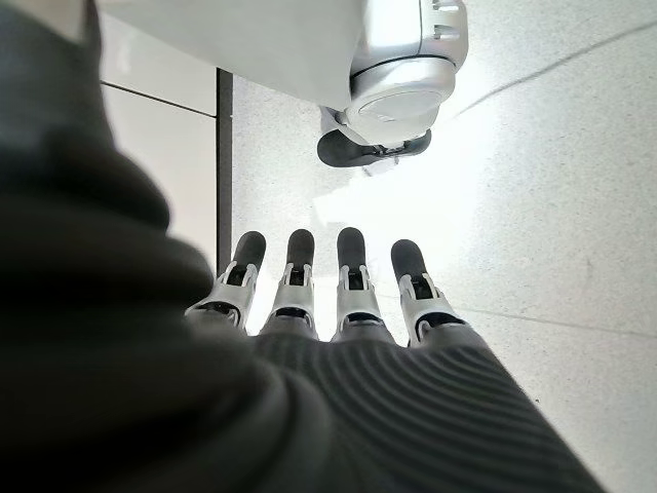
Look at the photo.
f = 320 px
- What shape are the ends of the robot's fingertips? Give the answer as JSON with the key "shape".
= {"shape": "rounded"}
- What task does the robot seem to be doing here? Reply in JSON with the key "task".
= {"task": "no clear task; the hand is open and holding nothing"}
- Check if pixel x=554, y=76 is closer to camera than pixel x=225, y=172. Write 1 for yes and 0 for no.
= 1
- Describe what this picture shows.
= A robot hand with dark-tipped fingers is held open above a pale speckled floor, with a blurry dark ribbed part close to the camera on the left.
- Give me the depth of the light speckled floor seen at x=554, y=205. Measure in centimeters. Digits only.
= 49.1
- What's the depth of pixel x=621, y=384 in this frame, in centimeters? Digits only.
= 51.2
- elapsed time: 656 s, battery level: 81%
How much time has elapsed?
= The elapsed time is 656 s.
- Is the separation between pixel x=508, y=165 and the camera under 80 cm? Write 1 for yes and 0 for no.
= 1
